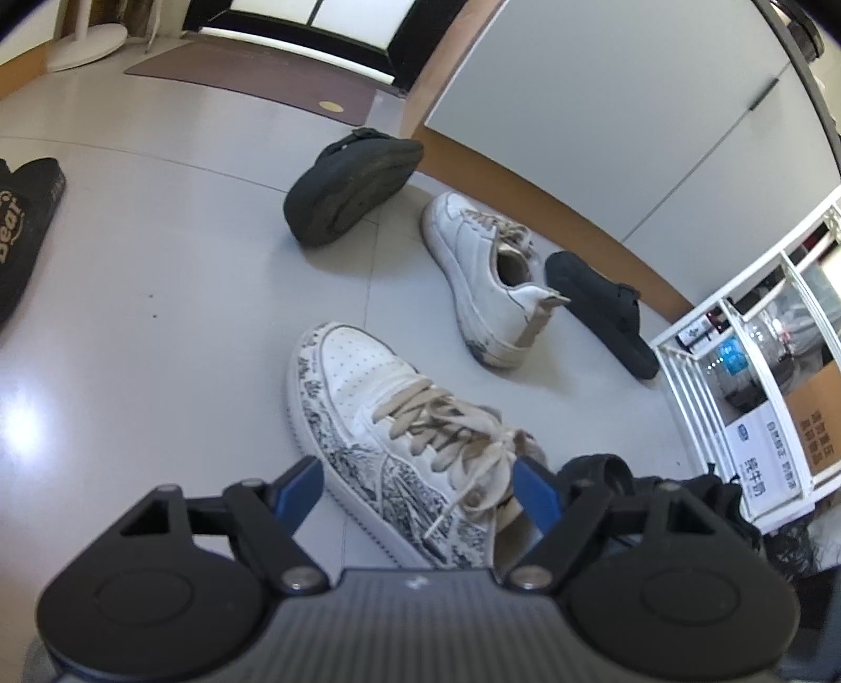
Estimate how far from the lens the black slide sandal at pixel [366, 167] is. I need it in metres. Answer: About 0.358 metres
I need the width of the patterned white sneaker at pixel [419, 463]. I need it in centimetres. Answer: About 11.3 centimetres
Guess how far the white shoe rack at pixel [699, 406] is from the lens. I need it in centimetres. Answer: About 66.4 centimetres
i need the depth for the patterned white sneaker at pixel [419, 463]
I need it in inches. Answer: About 9.4 inches
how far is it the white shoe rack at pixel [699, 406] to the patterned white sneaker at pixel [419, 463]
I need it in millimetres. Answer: About 744 millimetres
